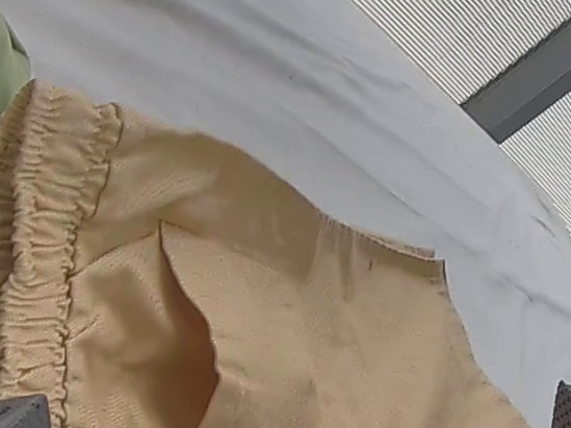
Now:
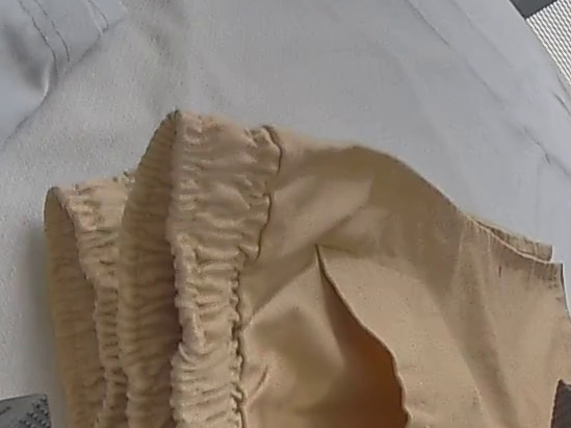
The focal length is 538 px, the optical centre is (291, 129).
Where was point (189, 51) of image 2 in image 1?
hidden
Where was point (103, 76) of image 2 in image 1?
hidden
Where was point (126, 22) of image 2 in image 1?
hidden
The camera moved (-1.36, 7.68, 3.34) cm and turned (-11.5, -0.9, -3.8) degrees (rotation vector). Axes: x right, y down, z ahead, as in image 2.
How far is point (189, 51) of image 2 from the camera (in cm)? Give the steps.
Match in image 1: hidden, so can't triangulate
Depth by eye ≈ 25.4 cm
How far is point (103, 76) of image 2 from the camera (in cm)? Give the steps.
Match in image 1: hidden, so can't triangulate
Depth by eye ≈ 21.0 cm
